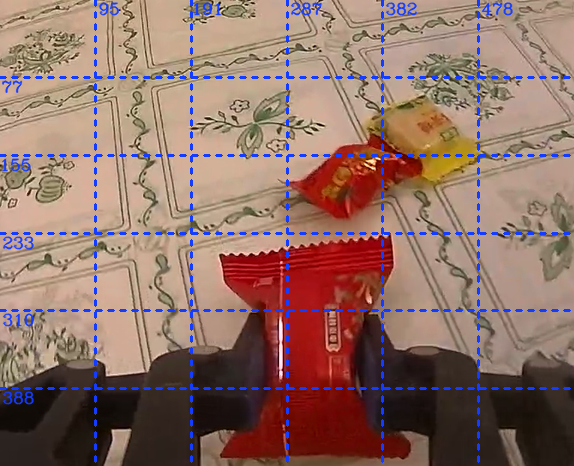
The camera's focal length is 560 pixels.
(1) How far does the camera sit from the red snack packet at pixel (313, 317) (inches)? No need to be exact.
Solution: roughly 6 in
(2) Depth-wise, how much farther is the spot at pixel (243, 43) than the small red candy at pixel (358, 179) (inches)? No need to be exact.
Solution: roughly 3 in
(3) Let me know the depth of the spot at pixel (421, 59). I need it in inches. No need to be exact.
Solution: roughly 10 in
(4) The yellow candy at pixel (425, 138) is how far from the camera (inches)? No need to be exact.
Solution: roughly 8 in
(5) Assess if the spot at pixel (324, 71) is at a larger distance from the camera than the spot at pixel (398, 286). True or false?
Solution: true
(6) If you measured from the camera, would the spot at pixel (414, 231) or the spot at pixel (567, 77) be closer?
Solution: the spot at pixel (414, 231)
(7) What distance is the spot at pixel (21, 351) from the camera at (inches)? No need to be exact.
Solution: roughly 7 in
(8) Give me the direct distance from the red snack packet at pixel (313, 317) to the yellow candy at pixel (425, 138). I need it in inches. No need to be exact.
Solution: roughly 4 in
